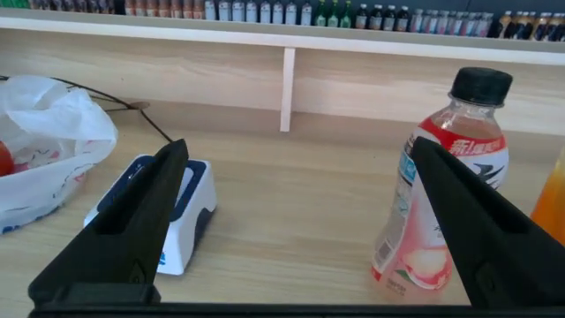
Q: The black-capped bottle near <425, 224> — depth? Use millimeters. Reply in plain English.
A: In camera coordinates, the black-capped bottle near <425, 224> has a depth of 205 mm.
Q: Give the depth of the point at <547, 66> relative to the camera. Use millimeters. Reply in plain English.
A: From the viewpoint of this photo, the point at <547, 66> is 508 mm away.
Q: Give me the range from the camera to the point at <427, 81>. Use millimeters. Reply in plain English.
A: The camera is separated from the point at <427, 81> by 551 mm.
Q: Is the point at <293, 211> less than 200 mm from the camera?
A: Nope
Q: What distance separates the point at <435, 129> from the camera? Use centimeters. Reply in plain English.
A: From where the picture was taken, the point at <435, 129> is about 19.1 cm away.
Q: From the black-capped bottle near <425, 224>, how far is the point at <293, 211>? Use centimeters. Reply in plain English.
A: The Euclidean distance from the black-capped bottle near <425, 224> to the point at <293, 211> measures 19.3 cm.
